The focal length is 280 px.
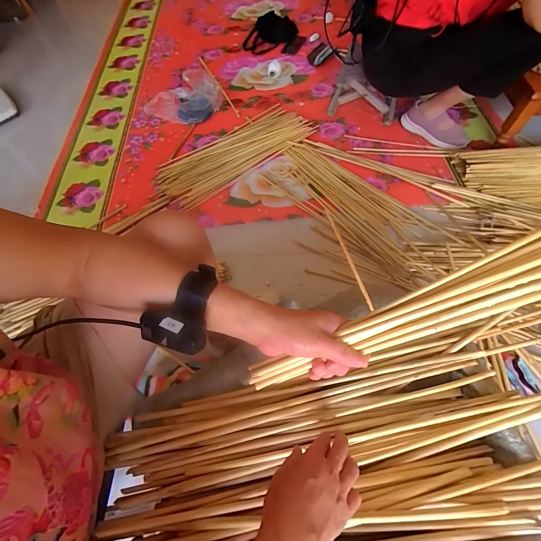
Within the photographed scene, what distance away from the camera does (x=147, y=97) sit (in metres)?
1.325

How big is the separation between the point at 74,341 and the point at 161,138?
1063 millimetres

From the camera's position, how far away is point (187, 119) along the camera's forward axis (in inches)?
46.80

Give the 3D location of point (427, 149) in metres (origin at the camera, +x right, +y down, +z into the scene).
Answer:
(0.591, -0.458, 1.017)

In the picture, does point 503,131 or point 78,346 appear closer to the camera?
point 78,346

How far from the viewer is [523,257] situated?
0.895ft

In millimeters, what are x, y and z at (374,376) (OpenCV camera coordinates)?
(162, 164, 438)

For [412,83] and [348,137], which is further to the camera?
[348,137]

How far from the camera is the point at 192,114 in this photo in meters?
1.188

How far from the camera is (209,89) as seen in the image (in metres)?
1.201

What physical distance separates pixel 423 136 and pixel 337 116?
1.171 ft

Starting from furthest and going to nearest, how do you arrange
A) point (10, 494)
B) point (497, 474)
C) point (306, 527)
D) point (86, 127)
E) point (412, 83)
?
point (86, 127)
point (412, 83)
point (497, 474)
point (306, 527)
point (10, 494)

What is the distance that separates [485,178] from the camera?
0.900 metres

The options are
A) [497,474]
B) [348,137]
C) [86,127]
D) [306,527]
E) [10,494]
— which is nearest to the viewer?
[10,494]

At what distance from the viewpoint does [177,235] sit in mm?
378

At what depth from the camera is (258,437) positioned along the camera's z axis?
16.93 inches

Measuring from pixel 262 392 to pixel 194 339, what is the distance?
21.1cm

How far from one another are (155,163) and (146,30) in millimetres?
1223

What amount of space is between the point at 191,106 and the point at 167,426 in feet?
3.978

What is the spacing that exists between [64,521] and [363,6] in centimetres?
130.6

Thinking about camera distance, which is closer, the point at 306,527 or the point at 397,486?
the point at 306,527

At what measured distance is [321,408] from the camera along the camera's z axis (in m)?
0.447

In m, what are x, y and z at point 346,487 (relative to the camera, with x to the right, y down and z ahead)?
(0.086, 0.243, 0.325)
